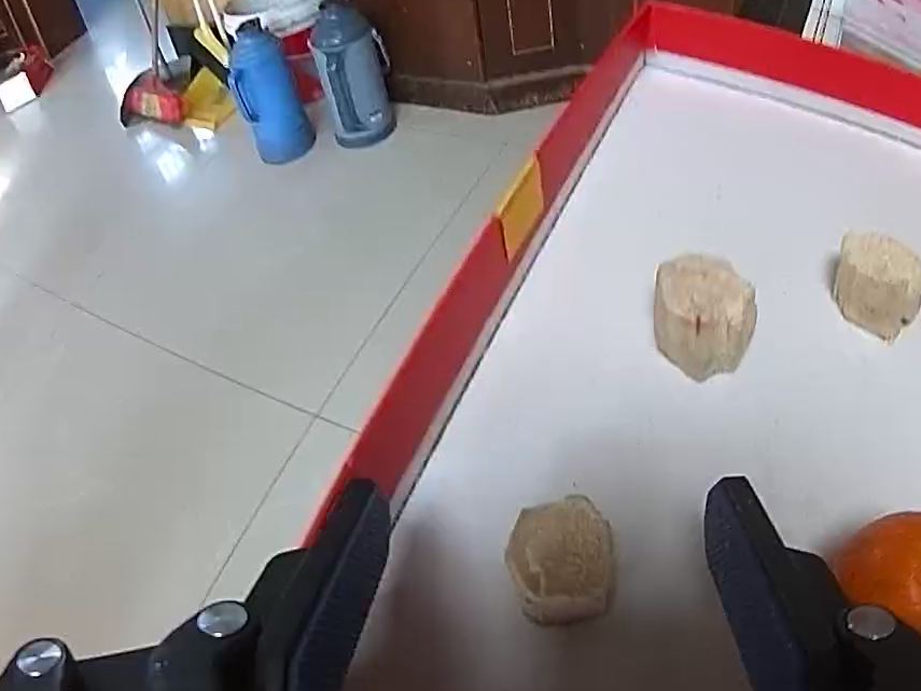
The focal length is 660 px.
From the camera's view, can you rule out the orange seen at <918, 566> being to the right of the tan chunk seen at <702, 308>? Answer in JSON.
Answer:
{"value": "no"}
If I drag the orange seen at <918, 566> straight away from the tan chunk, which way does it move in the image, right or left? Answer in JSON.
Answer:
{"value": "right"}
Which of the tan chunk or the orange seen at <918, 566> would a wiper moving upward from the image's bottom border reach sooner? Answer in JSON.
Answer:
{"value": "the orange"}
